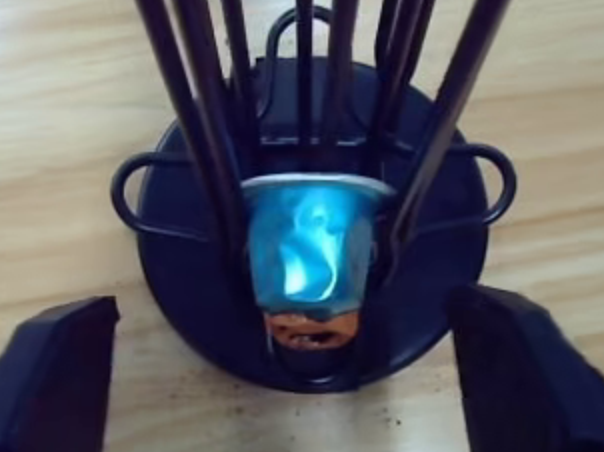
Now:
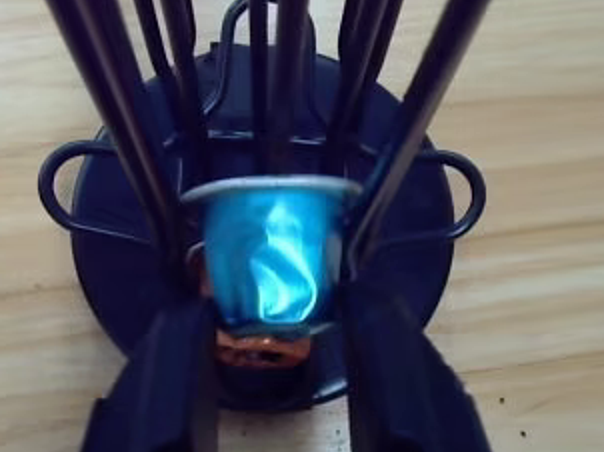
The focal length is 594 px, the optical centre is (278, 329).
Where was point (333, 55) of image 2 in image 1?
[369, 61]
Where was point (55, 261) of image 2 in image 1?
[123, 261]
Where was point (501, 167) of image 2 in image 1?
[532, 157]
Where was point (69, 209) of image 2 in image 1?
[136, 213]
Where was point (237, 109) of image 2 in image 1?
[282, 117]
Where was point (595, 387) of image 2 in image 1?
out of view
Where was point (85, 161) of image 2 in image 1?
[147, 170]
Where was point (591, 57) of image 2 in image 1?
out of view
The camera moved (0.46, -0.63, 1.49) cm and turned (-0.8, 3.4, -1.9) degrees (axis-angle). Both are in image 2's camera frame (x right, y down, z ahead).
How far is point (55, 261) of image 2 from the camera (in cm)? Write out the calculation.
Match in image 1: (123, 261)
Lens distortion: small
Corrected for the turn = (123, 261) rotated by (0.8, -3.4, 1.9) degrees = (87, 246)
Disparity in x = 87 − 55 = 32 px
Pixels from centre = 87 − 278 = -191 px
Depth = (focal length × move right − pixels from centre × move ahead) ÷ disparity = (594 × 0.46 − (-191) × 1.49) ÷ 32 = (273.24 − (-284.59)) ÷ 32 = 557.83 ÷ 32 = 17.4 cm
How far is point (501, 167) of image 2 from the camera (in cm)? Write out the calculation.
Match in image 1: (532, 157)
Lens distortion: small
Corrected for the turn = (532, 157) rotated by (0.8, -3.4, 1.9) degrees = (498, 160)
Disparity in y = 160 − 167 = -7 px, too small to triangulate
Estimated depth ≈ 18.6 cm
